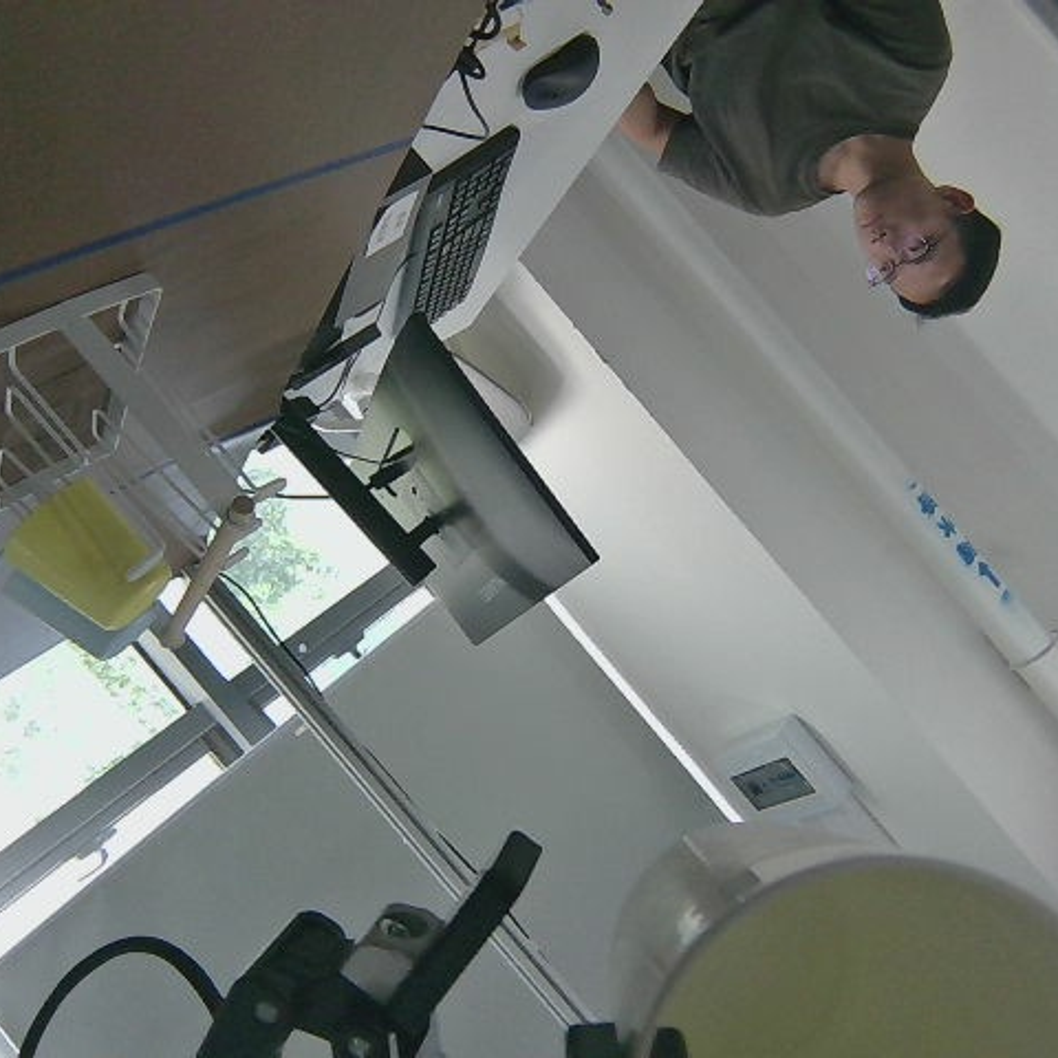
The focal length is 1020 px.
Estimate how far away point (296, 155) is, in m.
0.678
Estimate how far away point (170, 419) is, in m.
0.628
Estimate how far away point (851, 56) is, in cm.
160.4
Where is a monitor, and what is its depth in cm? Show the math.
Position in the image: (446, 494)
Endpoints: (371, 403), (527, 608)
Size in pixels = sqrt((527 - 371)^2 + (608 - 403)^2) = 258 px
True size ≈ 30.8 cm
Distance from the camera = focal length * true size / size in pixels = 1020 * 30.8 / 258 = 121.8 cm
